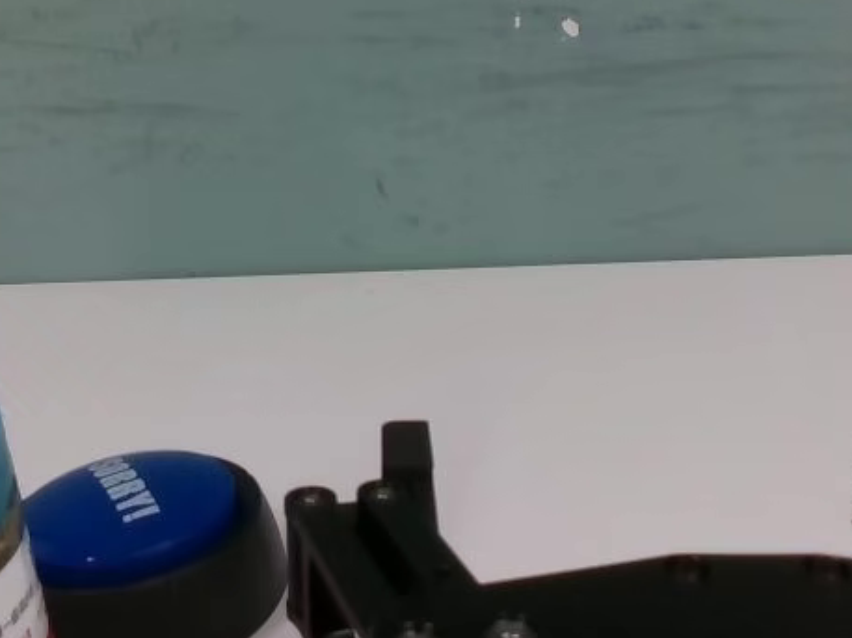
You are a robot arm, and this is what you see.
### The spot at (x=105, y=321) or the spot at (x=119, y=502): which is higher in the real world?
The spot at (x=119, y=502)

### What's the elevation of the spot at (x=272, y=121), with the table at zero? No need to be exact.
91 mm

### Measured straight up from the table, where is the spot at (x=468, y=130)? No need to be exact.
79 mm

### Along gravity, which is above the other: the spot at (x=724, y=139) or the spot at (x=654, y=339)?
The spot at (x=724, y=139)

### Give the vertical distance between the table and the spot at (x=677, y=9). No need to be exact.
133 mm

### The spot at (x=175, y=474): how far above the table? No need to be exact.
46 mm

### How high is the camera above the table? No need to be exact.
199 mm

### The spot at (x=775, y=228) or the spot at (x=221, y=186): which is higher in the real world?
The spot at (x=221, y=186)

